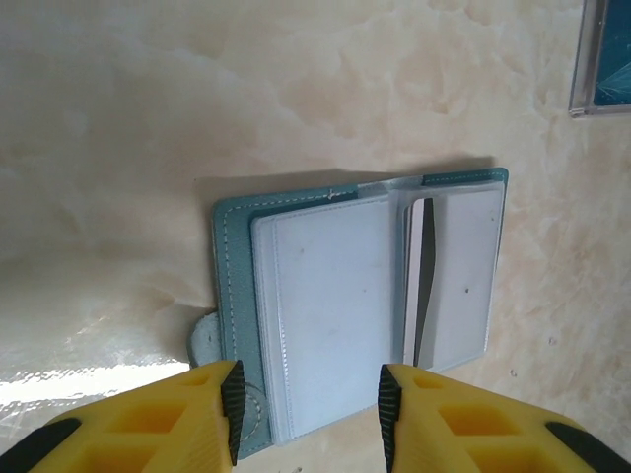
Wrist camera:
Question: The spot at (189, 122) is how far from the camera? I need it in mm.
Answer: ~119 mm

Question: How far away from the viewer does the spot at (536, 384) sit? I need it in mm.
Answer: ~300 mm

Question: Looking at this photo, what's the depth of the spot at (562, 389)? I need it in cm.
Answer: ~33.1 cm

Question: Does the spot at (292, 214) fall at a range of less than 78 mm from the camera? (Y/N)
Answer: N

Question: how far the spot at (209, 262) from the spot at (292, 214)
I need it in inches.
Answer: ~1.3 in

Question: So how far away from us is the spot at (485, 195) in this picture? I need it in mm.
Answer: ~181 mm

